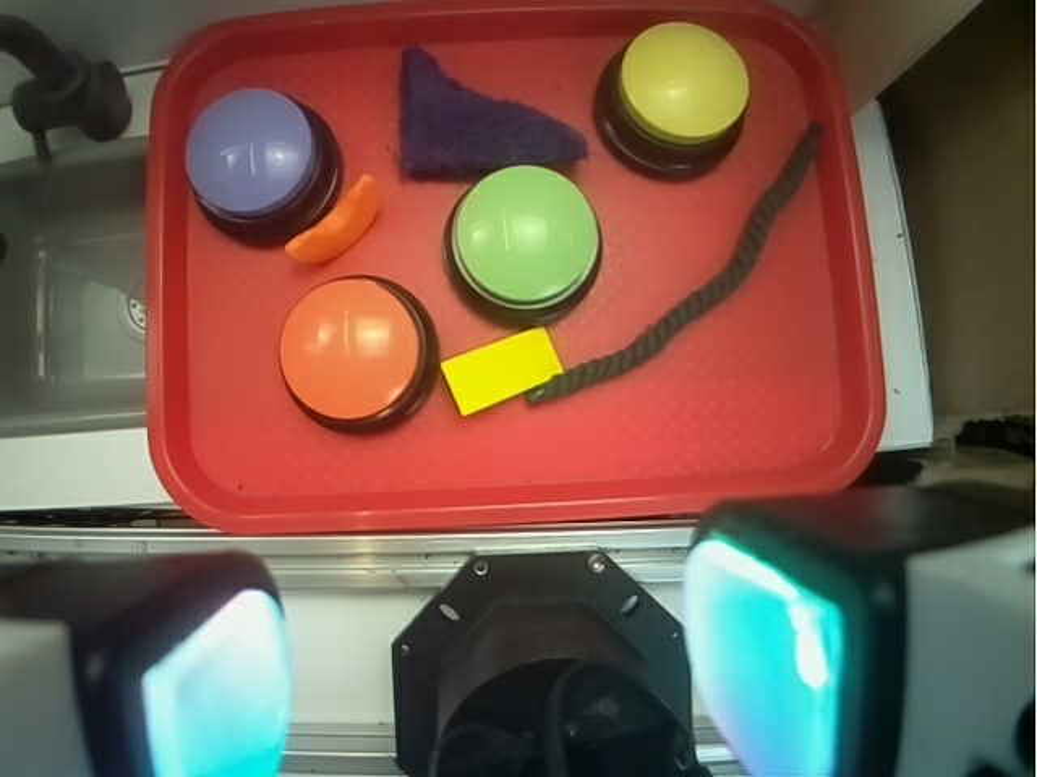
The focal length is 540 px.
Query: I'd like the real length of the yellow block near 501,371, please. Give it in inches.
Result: Physically, the yellow block near 501,371 is about 2.5 in in length.
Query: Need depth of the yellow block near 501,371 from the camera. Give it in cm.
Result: The distance from the camera to the yellow block near 501,371 is 29.2 cm.
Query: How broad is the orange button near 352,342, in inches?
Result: From the image, the width of the orange button near 352,342 is estimated at 3.1 in.
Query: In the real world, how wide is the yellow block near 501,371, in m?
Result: The yellow block near 501,371 measures 0.032 m across.
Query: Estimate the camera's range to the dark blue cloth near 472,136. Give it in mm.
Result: The distance from the camera to the dark blue cloth near 472,136 is 305 mm.
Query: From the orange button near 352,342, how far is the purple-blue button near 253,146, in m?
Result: The real-world distance between the orange button near 352,342 and the purple-blue button near 253,146 is approximately 0.120 m.
